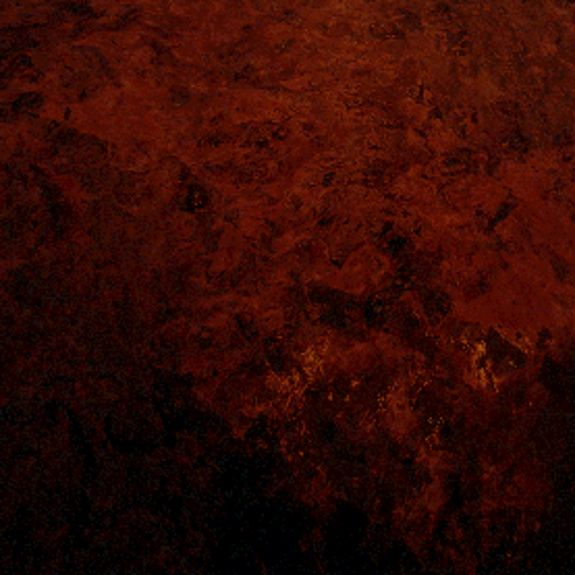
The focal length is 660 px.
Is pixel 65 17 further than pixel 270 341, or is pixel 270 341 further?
pixel 65 17

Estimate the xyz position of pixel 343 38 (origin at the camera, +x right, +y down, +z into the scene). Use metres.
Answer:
(0.32, -1.45, 3.68)

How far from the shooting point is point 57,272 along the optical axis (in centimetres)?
289

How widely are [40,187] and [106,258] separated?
44 cm

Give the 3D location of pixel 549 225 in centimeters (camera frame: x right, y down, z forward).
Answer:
(131, -31, 318)

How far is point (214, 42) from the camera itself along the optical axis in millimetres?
3624

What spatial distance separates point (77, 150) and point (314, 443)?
1.67m

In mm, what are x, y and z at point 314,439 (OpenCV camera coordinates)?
(118, 557, 2646)

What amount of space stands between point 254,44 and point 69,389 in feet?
6.79

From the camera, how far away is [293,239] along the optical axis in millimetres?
3027

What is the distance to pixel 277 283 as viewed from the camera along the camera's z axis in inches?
114

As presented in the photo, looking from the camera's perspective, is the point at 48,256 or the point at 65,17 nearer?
the point at 48,256

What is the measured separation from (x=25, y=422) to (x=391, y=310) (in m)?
1.43

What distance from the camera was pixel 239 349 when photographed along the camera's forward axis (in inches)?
110

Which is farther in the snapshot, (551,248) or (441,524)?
(551,248)

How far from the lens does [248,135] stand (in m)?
3.30

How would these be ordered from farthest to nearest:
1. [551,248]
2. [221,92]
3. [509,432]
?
[221,92] > [551,248] > [509,432]

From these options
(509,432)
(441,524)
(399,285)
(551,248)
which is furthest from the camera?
(551,248)

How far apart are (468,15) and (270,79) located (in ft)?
4.41

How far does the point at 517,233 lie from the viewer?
3096 mm

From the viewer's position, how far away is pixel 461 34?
146 inches

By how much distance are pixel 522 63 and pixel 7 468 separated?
3217 mm

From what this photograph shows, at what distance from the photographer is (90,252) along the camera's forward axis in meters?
2.92
